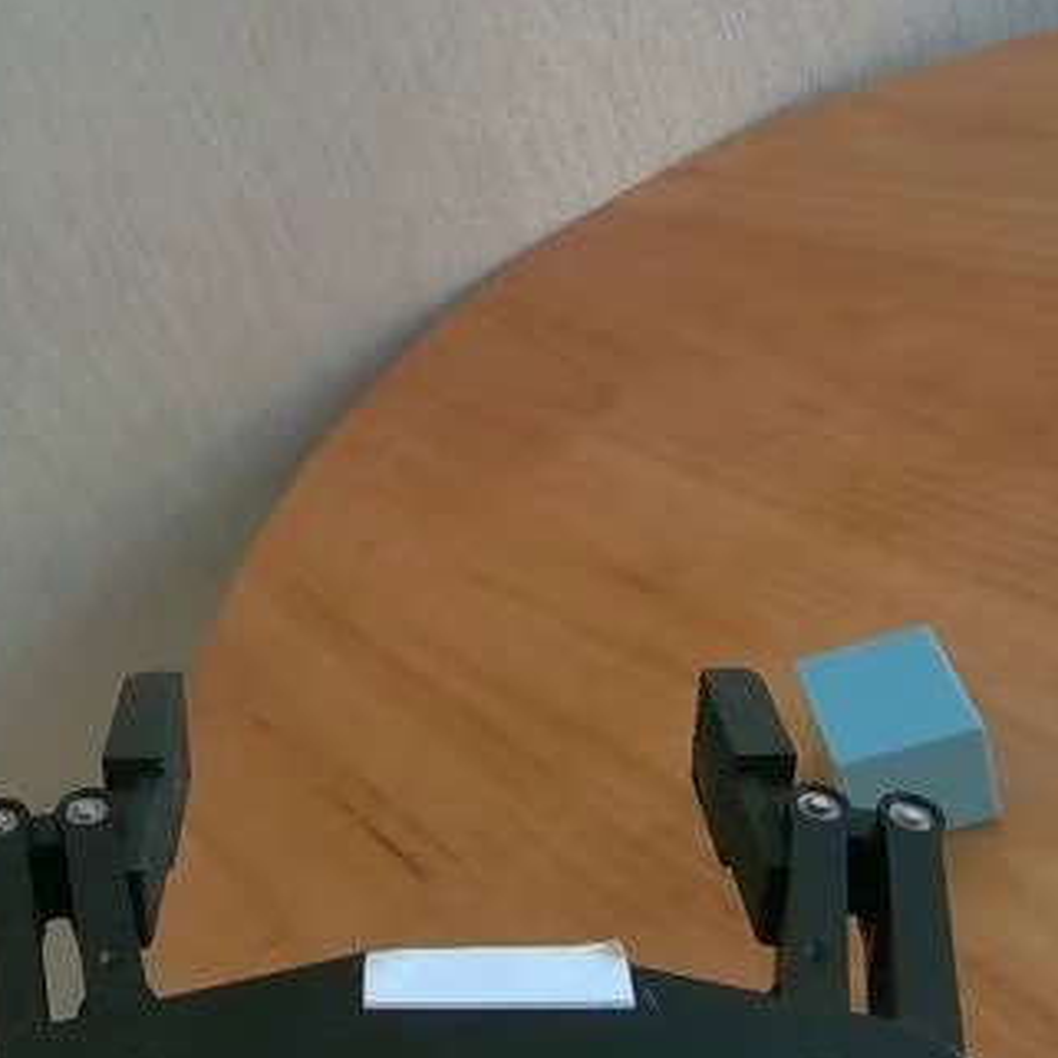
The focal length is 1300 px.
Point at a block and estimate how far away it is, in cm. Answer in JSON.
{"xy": [898, 726], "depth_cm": 26.4}
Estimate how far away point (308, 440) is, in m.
0.562
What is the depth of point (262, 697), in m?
0.391
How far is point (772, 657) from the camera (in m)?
0.330
